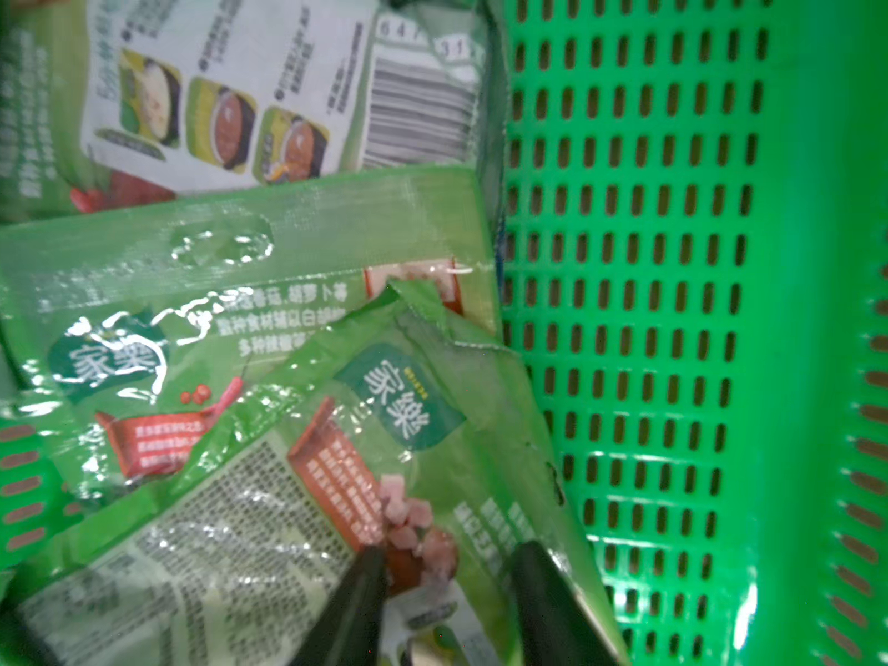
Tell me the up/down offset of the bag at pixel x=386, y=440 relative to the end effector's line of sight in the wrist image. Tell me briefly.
Moving 0.029 meters up aligns it.
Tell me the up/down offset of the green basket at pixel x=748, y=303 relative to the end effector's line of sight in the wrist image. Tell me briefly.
Moving 0.052 meters up aligns it.
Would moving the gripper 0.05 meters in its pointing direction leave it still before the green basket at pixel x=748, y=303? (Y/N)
N
